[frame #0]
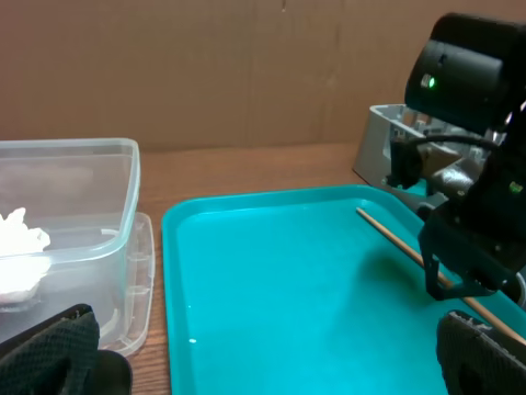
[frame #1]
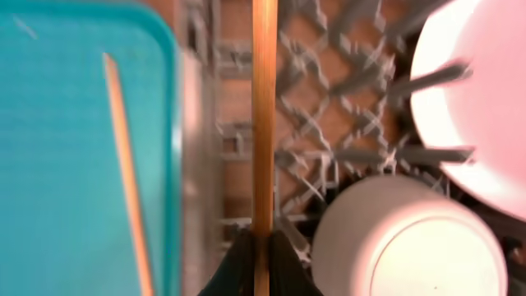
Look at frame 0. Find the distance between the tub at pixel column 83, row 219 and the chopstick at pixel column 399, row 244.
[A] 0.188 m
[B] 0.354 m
[B]

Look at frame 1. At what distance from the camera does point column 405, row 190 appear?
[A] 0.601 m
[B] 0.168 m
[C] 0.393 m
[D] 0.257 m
[B]

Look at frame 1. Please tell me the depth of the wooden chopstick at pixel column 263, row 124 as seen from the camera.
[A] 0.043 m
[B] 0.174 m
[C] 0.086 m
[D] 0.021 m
[C]

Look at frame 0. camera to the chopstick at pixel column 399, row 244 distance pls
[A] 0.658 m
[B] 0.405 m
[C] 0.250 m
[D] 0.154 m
[B]

